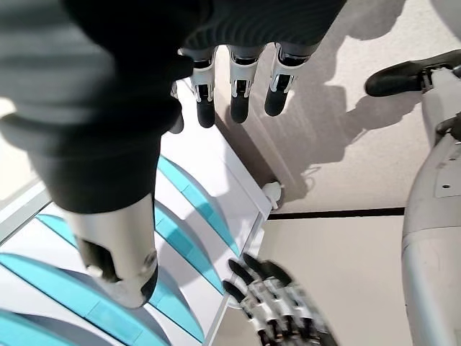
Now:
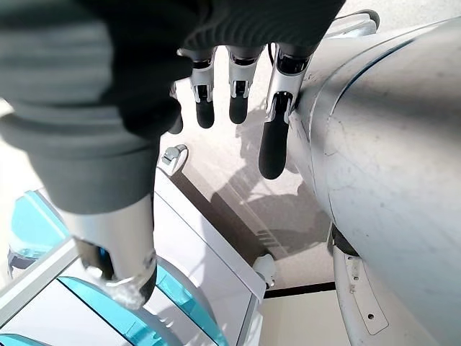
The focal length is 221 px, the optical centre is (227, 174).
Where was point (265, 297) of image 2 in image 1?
[268, 218]
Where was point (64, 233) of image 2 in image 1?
hidden
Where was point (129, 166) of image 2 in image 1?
on the gripper
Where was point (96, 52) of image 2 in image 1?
on the gripper
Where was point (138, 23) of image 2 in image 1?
on the gripper
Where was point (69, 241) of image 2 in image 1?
hidden
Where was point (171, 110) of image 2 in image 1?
on the gripper
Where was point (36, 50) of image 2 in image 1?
on the gripper
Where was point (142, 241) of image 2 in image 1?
on the gripper
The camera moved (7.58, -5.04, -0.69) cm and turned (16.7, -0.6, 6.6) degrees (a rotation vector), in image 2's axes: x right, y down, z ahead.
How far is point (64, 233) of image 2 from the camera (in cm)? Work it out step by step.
Match in image 1: hidden, so can't triangulate
Depth ~ 53.6 cm
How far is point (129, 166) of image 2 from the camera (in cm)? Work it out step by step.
Match in image 1: it moves with the camera, so can't triangulate
Depth ~ 5.5 cm
